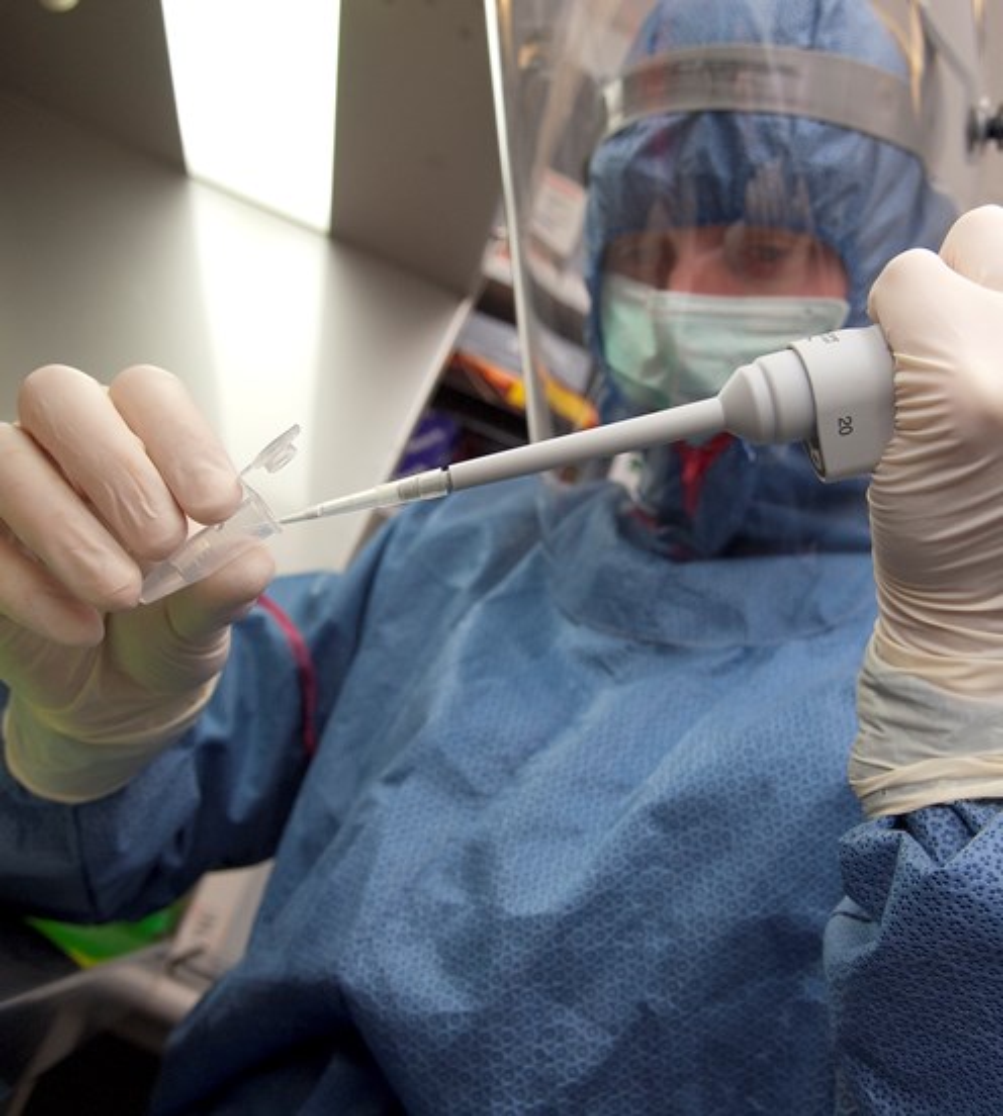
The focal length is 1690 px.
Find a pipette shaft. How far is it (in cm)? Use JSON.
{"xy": [747, 405], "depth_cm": 36.6}
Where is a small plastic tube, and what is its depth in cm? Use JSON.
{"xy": [223, 534], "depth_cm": 40.8}
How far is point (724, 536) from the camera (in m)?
0.53
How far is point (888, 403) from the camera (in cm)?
37.6
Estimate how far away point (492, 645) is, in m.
0.53
